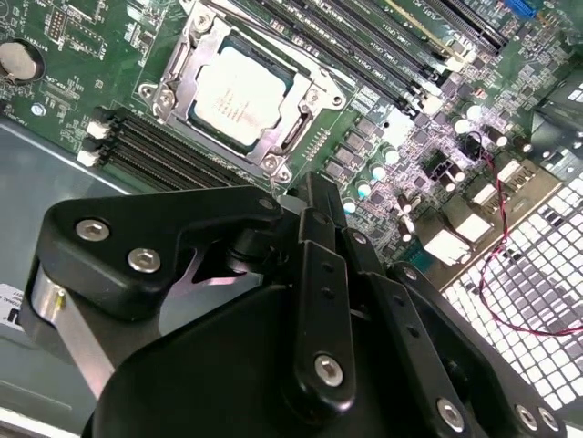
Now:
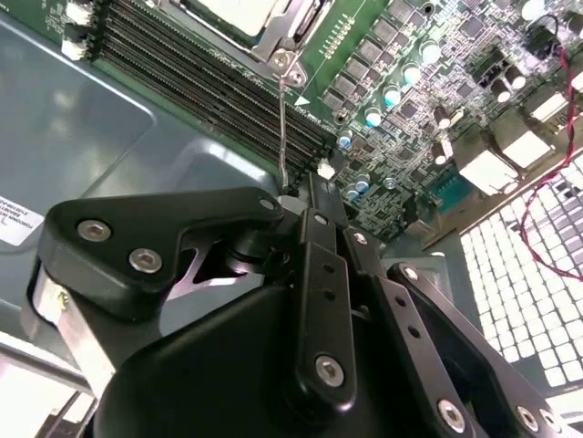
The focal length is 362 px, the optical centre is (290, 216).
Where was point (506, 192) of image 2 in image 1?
[462, 262]
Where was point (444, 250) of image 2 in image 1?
hidden
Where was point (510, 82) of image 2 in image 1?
[453, 176]
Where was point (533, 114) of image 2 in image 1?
[474, 199]
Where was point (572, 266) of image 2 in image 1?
[523, 322]
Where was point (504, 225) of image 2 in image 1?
[465, 290]
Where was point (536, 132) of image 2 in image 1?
[478, 213]
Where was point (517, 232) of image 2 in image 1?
[477, 295]
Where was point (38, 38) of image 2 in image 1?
[53, 148]
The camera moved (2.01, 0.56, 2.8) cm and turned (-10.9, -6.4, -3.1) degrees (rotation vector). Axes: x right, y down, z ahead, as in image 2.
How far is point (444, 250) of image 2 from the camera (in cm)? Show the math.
Match in image 1: hidden, so can't triangulate
Depth ≈ 20.2 cm
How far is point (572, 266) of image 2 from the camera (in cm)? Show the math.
Match in image 1: (523, 322)
Lens distortion: small
Corrected for the turn = (523, 322) rotated by (10.9, 6.4, 3.1) degrees = (569, 270)
Parallax in y = 270 - 266 = 4 px, too small to triangulate
Depth ≈ 13.5 cm
